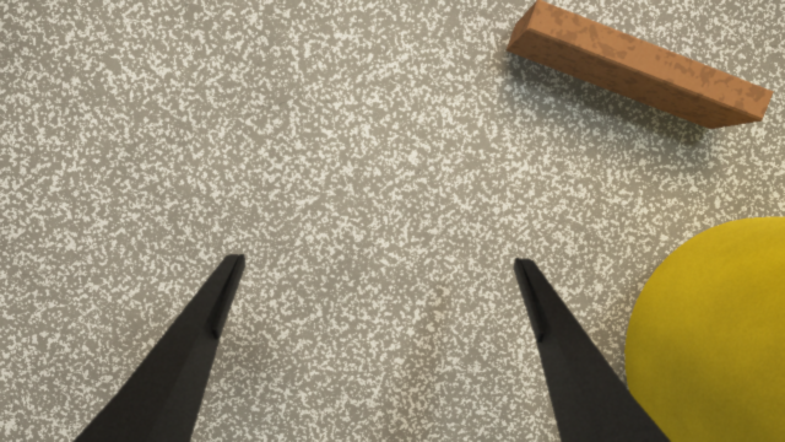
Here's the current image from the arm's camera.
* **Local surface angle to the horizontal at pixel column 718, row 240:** 85 degrees
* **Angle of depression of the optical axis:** 85 degrees
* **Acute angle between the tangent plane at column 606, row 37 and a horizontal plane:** 0 degrees
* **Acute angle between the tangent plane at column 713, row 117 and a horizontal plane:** 90 degrees
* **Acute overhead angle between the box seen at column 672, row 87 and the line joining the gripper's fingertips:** 19 degrees
